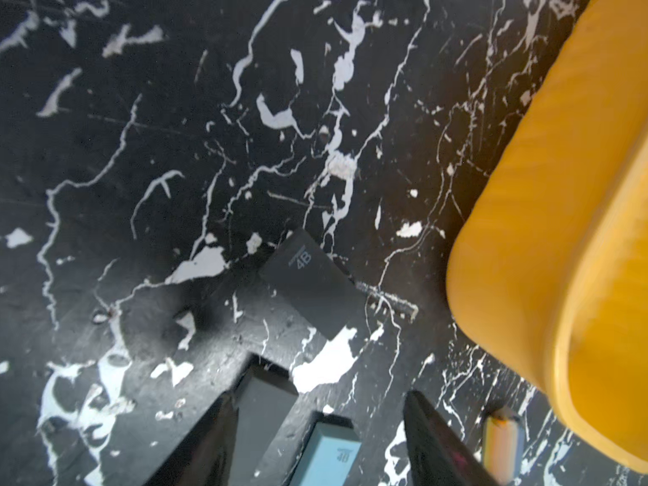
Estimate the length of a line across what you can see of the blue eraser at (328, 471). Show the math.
Real size ≈ 2.6 cm
Edges: (300, 459), (345, 479)
Size in pixels = √((345 − 300)² + (479 − 459)²) = 49 px
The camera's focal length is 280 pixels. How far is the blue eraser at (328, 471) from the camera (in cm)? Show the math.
Depth = focal length × real size / size in pixels = 280 × 2.6 / 49 = 14.9 cm
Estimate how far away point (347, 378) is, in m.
0.147
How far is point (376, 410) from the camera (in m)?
0.157
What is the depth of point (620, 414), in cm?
15.4
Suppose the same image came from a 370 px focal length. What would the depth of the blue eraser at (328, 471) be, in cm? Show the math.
Depth = focal length × real size / size in pixels = 370 × 2.6 / 49 = 19.6 cm
